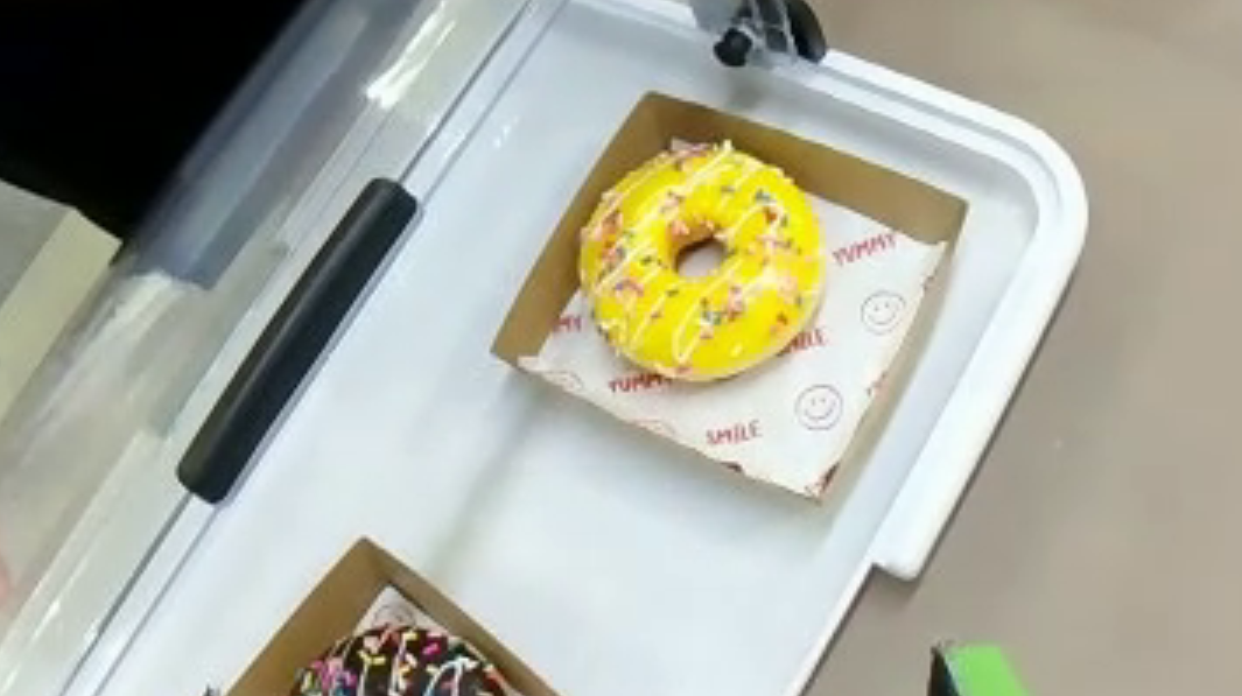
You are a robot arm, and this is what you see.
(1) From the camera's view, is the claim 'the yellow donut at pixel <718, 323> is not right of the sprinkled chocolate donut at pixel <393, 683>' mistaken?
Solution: Yes
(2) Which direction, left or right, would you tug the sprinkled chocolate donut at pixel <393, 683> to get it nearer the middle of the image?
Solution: Right
